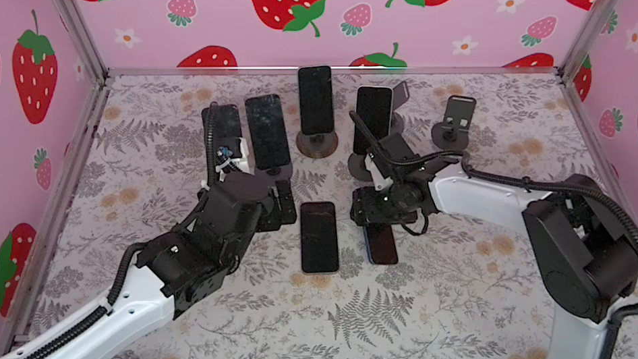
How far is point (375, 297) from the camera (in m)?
0.883
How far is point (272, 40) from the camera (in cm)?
119.5
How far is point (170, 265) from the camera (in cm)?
55.1
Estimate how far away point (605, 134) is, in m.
1.136
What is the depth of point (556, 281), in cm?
52.6
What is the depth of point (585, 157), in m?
1.082
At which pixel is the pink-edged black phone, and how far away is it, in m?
(320, 243), 0.936 m
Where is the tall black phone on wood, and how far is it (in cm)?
(316, 106), 100.8 cm
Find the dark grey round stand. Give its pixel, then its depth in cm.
(452, 133), 109.5 cm
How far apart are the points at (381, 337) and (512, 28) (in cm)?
76.9
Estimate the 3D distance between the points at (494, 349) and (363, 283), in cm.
23.9
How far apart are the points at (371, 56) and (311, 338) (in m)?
0.680
